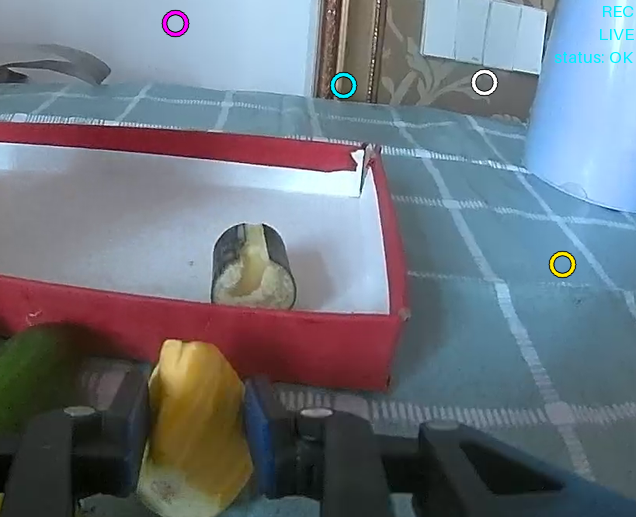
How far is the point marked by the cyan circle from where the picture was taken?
70.2cm
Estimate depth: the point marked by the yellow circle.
34.8cm
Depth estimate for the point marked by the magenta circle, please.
73.8cm
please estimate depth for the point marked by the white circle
72.2cm
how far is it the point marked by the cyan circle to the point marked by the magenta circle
25.2cm
